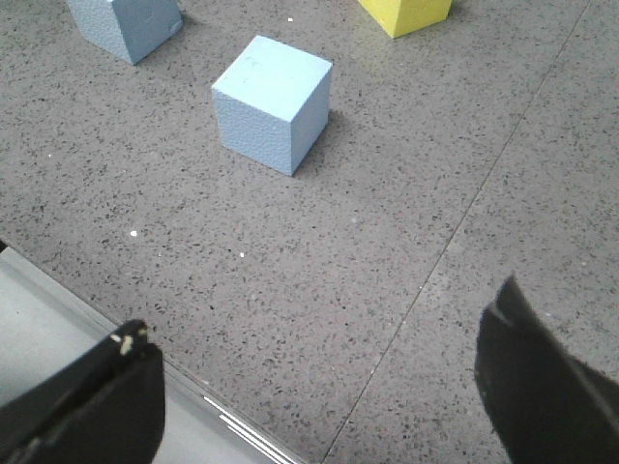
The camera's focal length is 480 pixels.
**Question:** in gripper-cam coordinates, is the yellow cube seen at (400, 16) an up move or a down move? Reply in plain English.
**Answer:** The gripper, to aim squarely at the yellow cube seen at (400, 16), must move in the image up.

**Question:** In order to align with the yellow cube seen at (400, 16), should the arm translate left or right? Reply in plain English.
**Answer:** Relative to the gripper, the yellow cube seen at (400, 16) is on the right.

**Question:** tcp to the yellow cube seen at (400, 16) along the approach axis, how far
Reply in plain English.
**Answer:** The approach-axis offset between the TCP and the yellow cube seen at (400, 16) is 34.4 cm.

